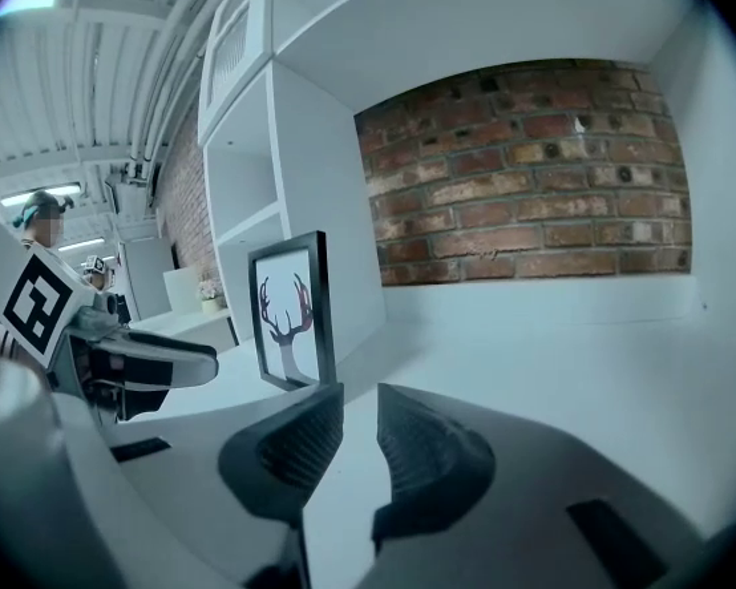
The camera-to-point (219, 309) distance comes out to 1028 millimeters.
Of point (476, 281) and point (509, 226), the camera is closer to point (509, 226).
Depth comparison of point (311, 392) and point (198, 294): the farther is point (198, 294).
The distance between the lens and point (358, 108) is 354 millimeters.
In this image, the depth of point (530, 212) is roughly 332 millimeters.
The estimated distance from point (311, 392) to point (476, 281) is 438 millimeters.
